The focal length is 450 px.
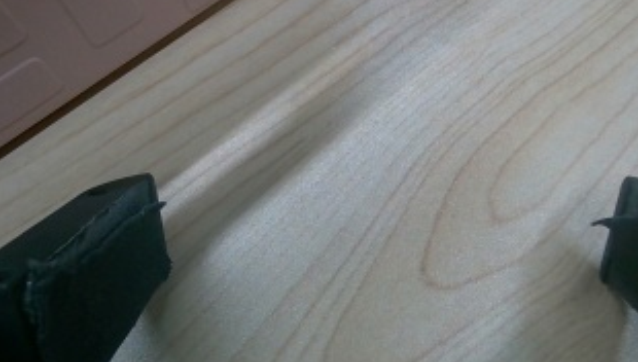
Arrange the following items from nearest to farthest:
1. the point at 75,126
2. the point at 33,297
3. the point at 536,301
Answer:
the point at 33,297, the point at 536,301, the point at 75,126

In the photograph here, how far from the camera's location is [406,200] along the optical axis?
0.101m

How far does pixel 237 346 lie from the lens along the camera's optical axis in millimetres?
90

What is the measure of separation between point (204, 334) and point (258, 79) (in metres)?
0.063

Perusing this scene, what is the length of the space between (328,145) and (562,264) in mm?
59

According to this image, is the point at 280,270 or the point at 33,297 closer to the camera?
the point at 33,297

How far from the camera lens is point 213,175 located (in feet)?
0.349

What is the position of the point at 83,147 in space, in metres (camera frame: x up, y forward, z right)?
(0.008, 0.111, -0.056)

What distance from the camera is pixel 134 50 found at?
0.115m

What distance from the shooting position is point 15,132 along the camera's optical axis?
0.108 m

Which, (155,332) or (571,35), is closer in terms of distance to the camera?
(155,332)

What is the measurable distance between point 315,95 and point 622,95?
79 mm

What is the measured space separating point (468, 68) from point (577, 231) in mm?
49

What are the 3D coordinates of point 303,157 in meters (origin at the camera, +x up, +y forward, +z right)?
(0.006, 0.107, -0.003)

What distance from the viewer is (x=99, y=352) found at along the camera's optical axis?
0.067 metres

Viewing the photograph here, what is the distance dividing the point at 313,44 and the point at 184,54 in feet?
0.112

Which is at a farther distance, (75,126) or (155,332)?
(75,126)

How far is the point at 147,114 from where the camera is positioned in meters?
0.114

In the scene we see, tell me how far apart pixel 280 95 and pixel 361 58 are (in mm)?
24

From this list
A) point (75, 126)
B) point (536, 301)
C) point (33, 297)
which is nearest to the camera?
point (33, 297)

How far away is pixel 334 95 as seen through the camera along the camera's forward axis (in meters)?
0.114

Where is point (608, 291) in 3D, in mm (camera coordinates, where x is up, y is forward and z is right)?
(-23, 90, 62)

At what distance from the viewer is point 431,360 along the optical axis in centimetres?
8.6
